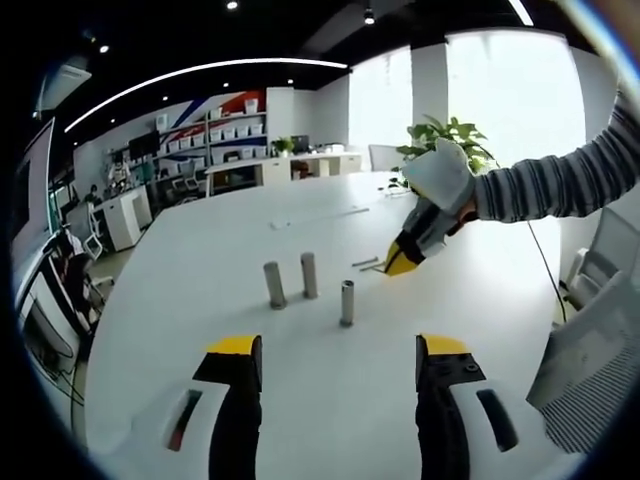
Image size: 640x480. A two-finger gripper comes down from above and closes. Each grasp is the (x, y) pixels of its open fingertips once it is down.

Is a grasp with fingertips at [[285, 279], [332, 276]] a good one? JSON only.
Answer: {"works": true}

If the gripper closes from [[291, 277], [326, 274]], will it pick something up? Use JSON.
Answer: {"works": true}

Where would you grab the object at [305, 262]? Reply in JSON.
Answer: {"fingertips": [[295, 276], [323, 274]]}

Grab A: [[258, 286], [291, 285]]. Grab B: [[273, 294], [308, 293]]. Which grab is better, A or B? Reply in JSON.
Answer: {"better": "A", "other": "finger_hits_object"}

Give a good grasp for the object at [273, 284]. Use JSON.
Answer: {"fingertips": [[260, 287], [288, 283]]}

